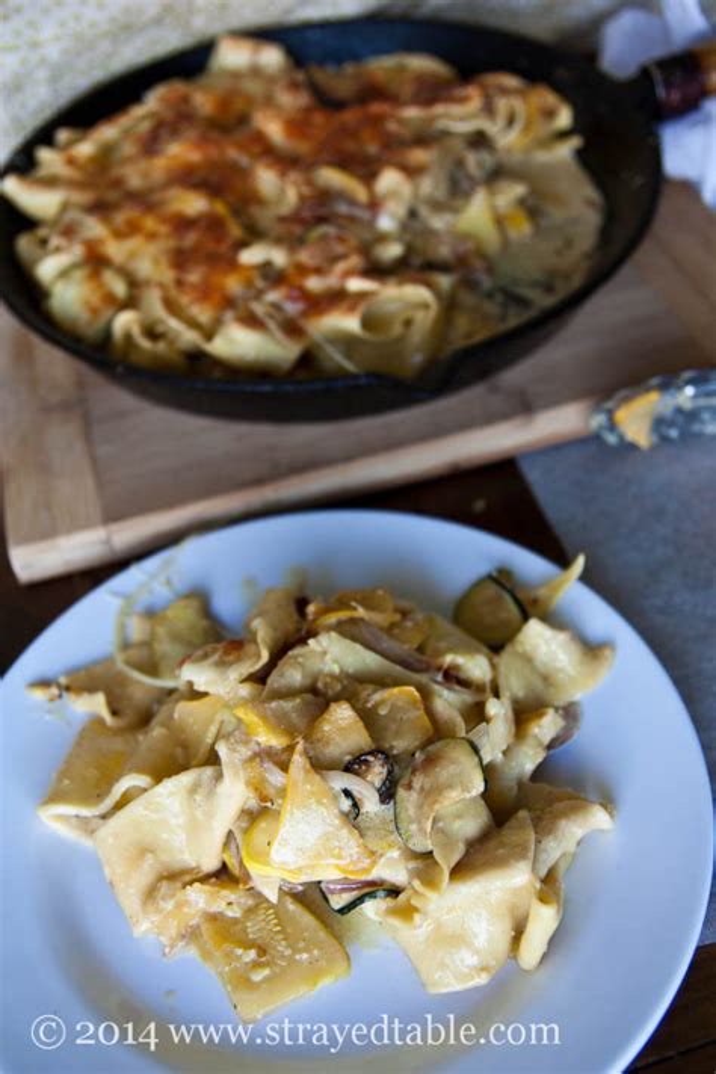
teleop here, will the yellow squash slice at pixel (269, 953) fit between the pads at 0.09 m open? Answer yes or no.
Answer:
Yes.
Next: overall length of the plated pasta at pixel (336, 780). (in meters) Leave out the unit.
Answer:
0.202
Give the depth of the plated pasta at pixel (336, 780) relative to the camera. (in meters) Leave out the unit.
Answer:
0.572
